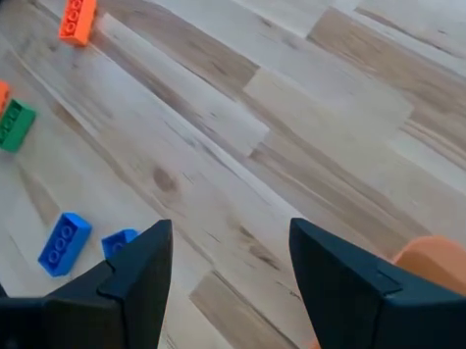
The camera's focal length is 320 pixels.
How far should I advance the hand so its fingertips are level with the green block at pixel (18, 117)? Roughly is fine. 0.32m
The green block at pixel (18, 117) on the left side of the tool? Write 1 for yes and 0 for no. 1
